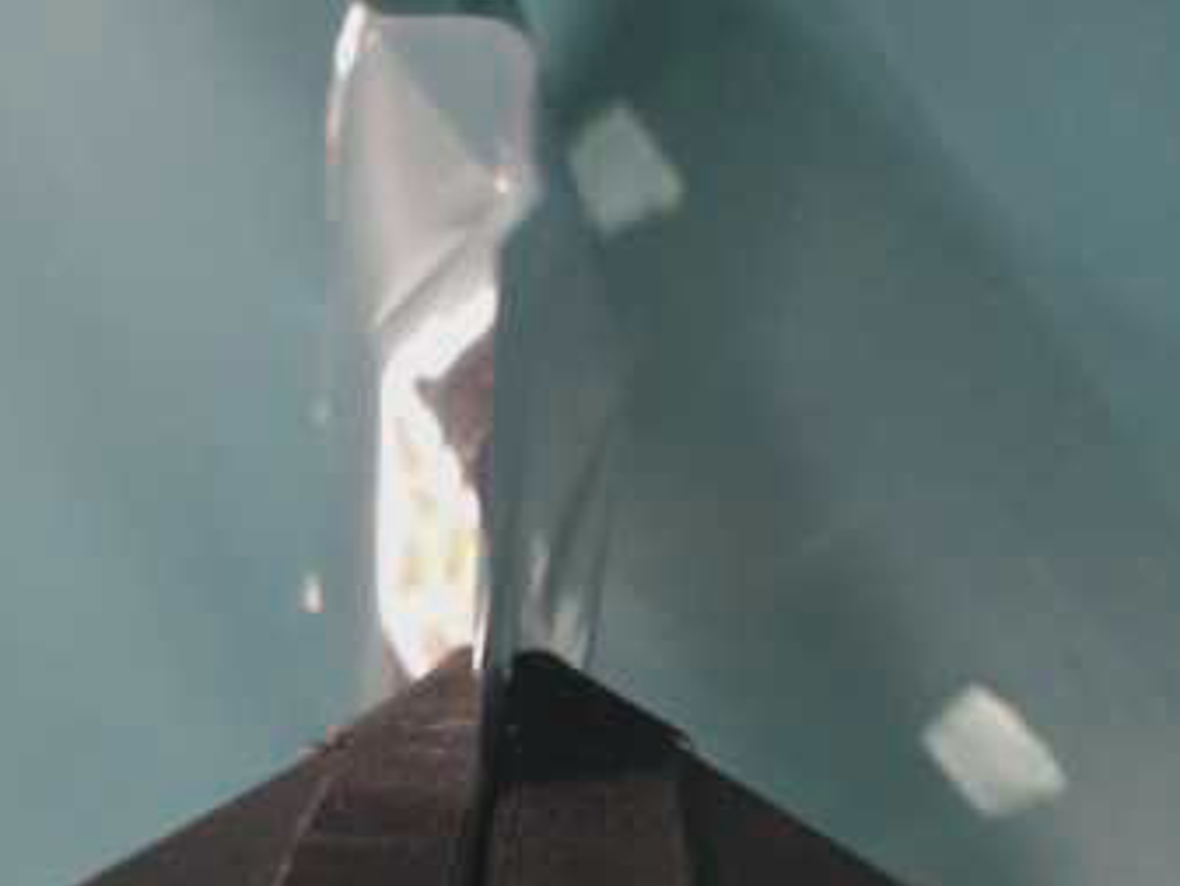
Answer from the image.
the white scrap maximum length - 2 cm
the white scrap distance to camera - 29 cm
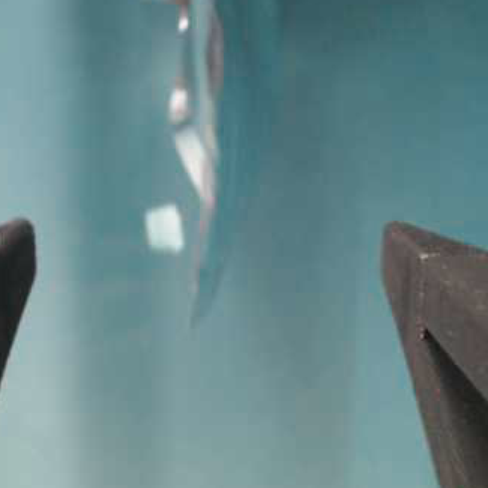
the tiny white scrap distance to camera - 36 cm
